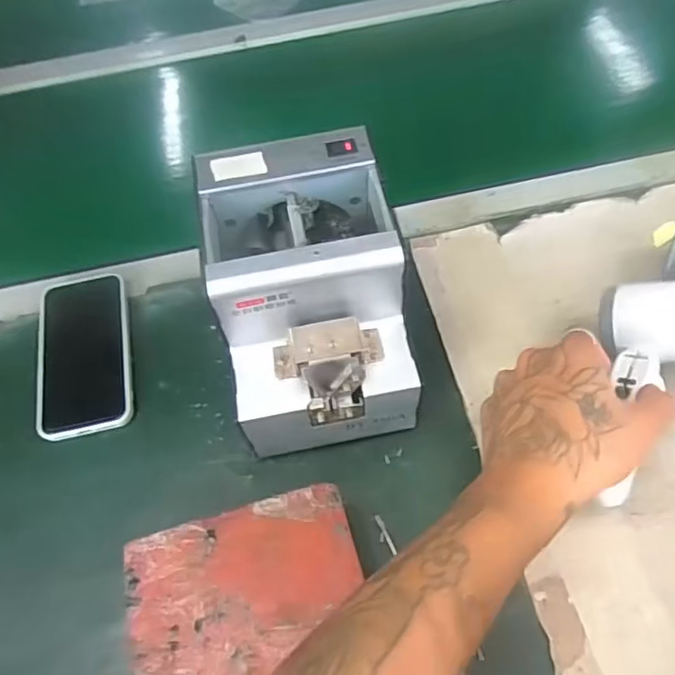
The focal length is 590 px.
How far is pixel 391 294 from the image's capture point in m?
0.412

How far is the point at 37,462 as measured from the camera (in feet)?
1.503

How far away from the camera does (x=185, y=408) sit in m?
0.480

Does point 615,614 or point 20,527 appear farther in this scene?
point 20,527

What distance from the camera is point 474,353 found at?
481 millimetres

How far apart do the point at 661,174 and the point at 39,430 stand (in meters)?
0.598

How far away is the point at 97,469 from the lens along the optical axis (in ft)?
1.502

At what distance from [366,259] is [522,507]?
165mm

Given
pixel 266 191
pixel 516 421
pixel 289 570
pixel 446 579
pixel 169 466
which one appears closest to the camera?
pixel 446 579

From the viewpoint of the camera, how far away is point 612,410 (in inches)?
13.24

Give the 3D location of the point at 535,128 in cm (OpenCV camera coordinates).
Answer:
(42.3, -44.7, 126.9)

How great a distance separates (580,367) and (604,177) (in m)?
0.308

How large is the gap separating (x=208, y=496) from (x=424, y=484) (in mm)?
162

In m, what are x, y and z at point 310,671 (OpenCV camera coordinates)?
(-0.012, 0.146, 0.259)

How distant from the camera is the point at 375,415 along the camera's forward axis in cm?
42.4

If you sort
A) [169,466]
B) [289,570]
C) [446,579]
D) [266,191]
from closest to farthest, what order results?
1. [446,579]
2. [289,570]
3. [266,191]
4. [169,466]

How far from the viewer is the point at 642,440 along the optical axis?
0.343 metres

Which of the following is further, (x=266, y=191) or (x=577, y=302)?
(x=577, y=302)

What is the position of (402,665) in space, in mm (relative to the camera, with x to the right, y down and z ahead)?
(29, 144, 261)

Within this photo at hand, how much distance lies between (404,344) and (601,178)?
1.043 ft

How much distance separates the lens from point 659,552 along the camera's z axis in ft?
1.301

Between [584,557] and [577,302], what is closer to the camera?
[584,557]

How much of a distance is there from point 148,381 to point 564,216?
1.293ft
